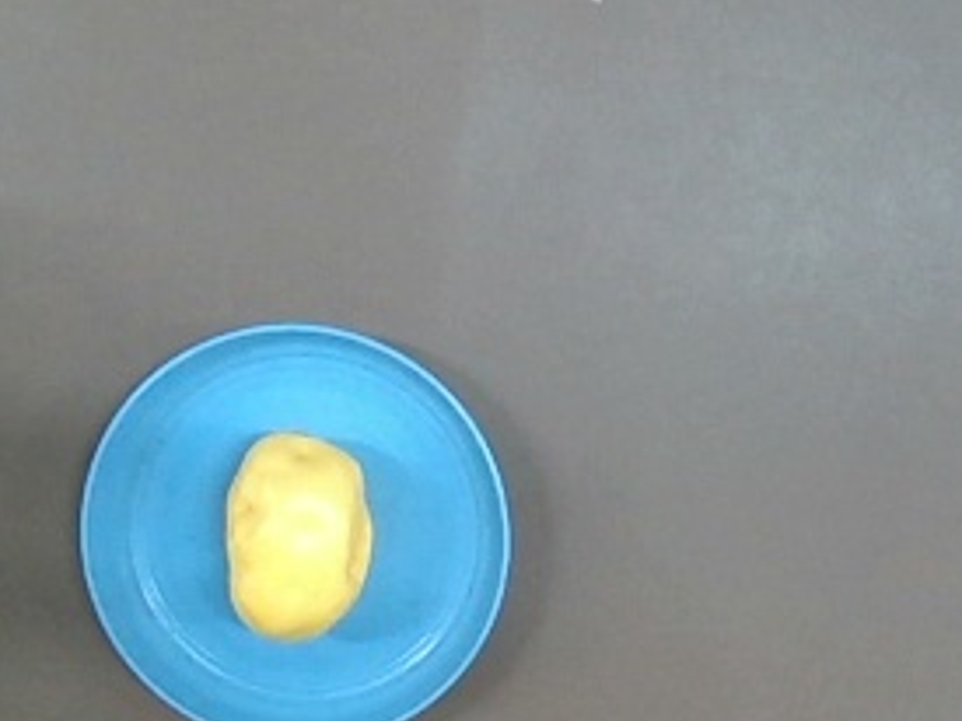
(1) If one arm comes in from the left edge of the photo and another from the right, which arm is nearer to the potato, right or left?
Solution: left
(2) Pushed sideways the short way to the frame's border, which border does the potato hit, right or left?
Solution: left
